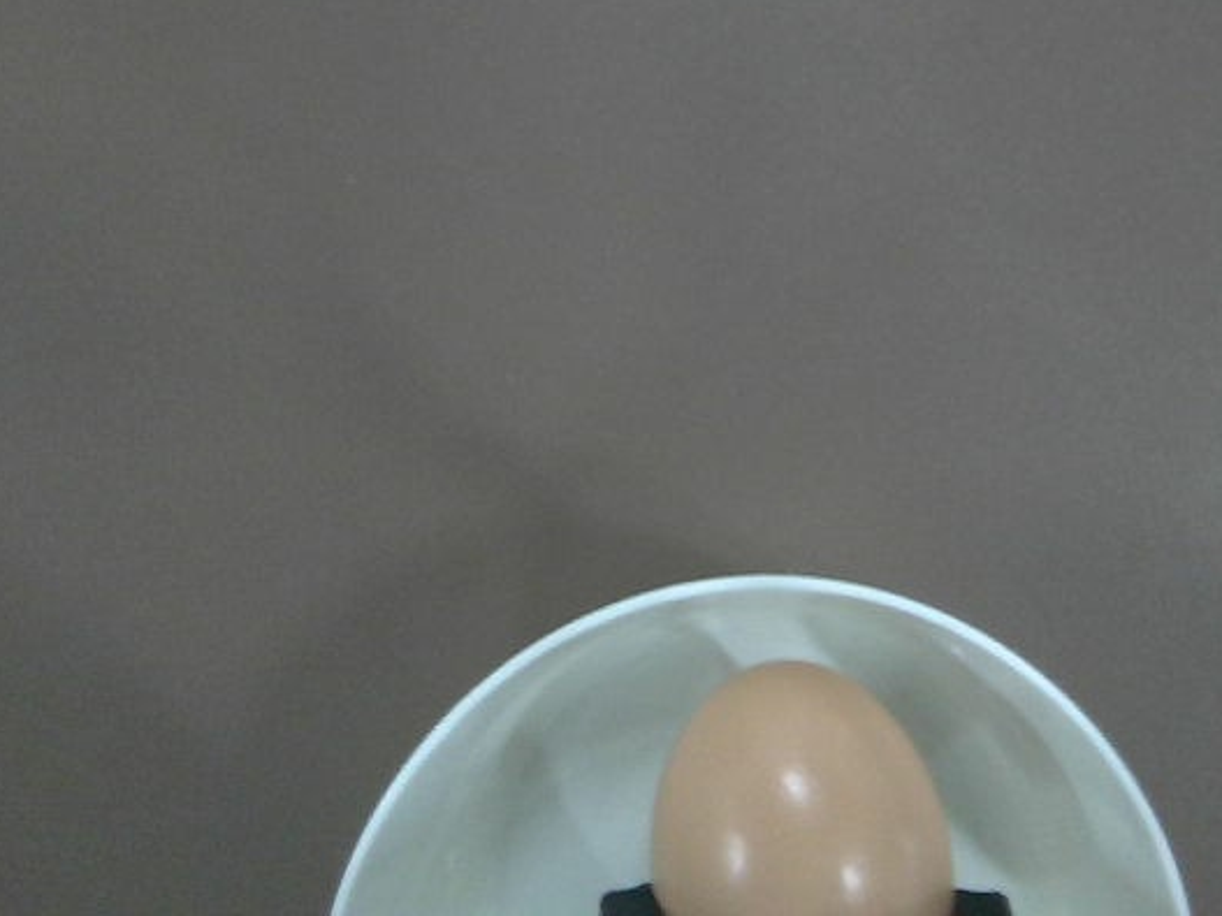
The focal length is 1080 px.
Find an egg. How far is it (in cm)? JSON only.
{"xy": [798, 801], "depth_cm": 14.3}
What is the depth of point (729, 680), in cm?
16.4
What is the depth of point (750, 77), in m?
0.19
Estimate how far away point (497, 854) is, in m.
0.18
